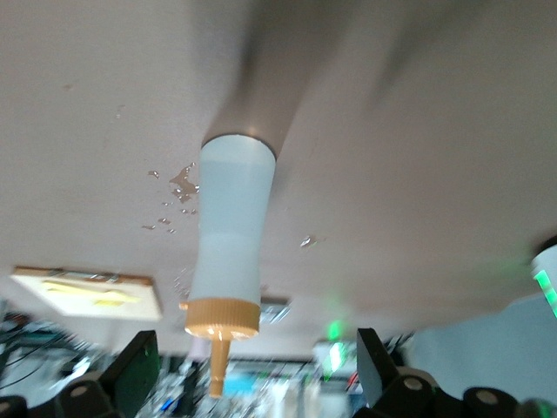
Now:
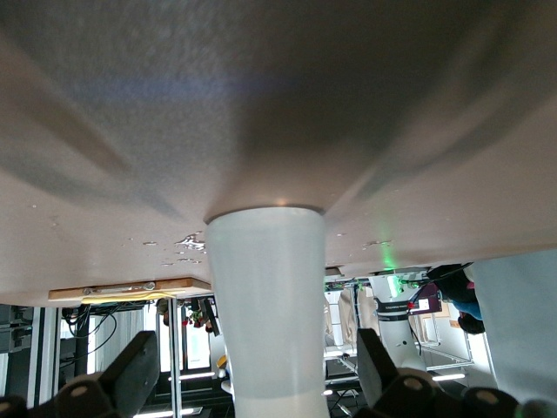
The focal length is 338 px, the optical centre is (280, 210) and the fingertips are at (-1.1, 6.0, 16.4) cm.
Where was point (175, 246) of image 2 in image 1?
[167, 187]
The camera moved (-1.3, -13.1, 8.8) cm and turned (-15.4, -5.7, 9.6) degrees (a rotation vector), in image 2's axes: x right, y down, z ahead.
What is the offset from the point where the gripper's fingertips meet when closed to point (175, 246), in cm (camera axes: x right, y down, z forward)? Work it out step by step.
In image 1: (167, 187)
Lens distortion: small
Without the rotation = (167, 187) rotated by (15.4, 5.7, -9.6) degrees = (189, 111)
Shift in y = 111 - 246 = -135 px
Pixels from centre = 111 - 210 = -99 px
Depth = (focal length · move down - pixels from centre · move ahead) / shift = (338 · (-13.1) - (-99) · 8.8) / (-135) = (-4427.8 - (-871.2)) / (-135) = -3556.6 / (-135) = 26.3 cm
Right of the camera = (x - centre x) · depth / focal length = (175 - 280) · 26.3 / 338 = -8.2 cm
Down from the camera = (y - centre y) · depth / focal length = (246 - 210) · 26.3 / 338 = 2.8 cm
From the fingertips = (right, down, depth) - fingertips = (-8.2, 2.8, 26.3) - (-1.1, 6.0, 16.4) = (-7.1, -3.2, 9.9) cm
Between the fingers? no
